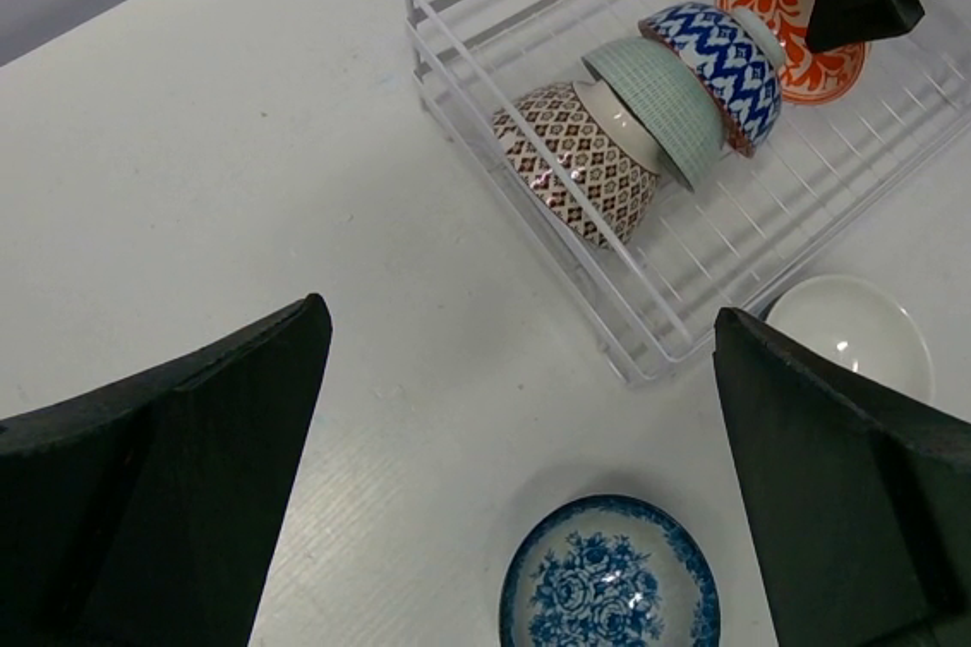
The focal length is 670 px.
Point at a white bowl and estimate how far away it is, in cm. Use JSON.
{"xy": [850, 338], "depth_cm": 45.5}
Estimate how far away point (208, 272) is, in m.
0.444
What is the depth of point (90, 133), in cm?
46.8
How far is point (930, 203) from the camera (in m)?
0.538
